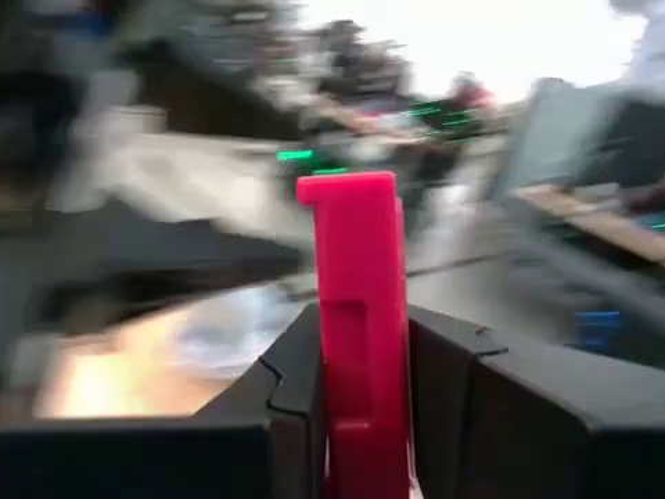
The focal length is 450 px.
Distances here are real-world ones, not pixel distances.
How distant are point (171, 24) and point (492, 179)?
12.792 feet

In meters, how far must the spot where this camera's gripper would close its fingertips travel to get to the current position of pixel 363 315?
0.032

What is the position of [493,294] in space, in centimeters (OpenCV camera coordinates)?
(118.1, 33.0, 333.9)

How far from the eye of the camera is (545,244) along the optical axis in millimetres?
3069

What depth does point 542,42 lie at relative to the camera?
3584mm

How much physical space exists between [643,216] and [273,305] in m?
3.150

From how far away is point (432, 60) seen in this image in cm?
372.2

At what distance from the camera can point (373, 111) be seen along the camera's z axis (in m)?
3.771

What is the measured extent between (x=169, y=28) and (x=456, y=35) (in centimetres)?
402.4

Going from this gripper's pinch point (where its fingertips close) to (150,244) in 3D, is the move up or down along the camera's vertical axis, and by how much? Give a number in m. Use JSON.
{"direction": "up", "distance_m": 0.019}

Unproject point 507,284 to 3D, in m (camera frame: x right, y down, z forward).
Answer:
(1.338, 0.270, 3.486)

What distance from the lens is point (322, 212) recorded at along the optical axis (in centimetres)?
7.6

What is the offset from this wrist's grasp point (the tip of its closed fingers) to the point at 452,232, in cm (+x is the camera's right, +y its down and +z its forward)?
(103.8, -17.0, 386.9)

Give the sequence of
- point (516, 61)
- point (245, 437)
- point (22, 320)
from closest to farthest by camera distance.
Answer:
point (245, 437)
point (22, 320)
point (516, 61)

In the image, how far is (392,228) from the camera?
77 mm

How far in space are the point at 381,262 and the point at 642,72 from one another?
12.963 feet

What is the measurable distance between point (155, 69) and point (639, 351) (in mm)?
2930

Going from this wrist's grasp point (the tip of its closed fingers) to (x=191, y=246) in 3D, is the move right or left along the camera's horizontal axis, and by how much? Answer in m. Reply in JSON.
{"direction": "left", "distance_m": 0.051}

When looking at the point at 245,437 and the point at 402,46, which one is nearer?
the point at 245,437

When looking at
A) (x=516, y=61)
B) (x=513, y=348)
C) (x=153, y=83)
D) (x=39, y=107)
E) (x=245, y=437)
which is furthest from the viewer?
(x=516, y=61)

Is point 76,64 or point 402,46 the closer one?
point 76,64

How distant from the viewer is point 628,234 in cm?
276.6

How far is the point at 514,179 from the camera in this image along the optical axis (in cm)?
366.8

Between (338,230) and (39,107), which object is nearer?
(338,230)

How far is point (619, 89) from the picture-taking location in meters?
3.202

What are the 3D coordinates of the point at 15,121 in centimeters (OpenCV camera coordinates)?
(-9.0, -3.7, 12.4)

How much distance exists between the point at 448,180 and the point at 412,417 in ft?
12.880
